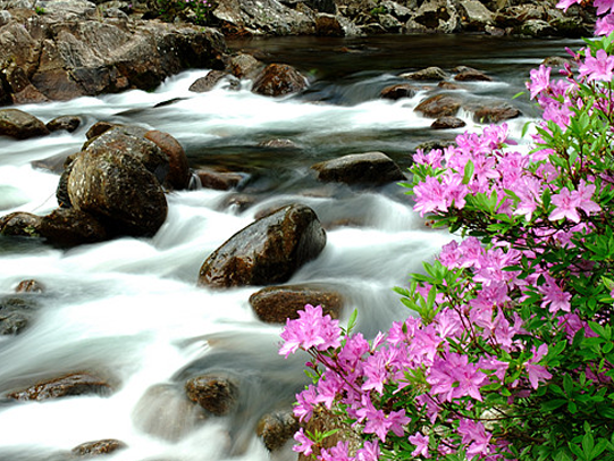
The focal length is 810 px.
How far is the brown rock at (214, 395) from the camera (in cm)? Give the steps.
Edges: (184, 391), (238, 391)
Actual span ≈ 23.0 cm
Span in the image = 238 - 184 = 54 px
Depth = focal length · actual span / span in the image = 810 · 23.0 / 54 = 345.0 cm
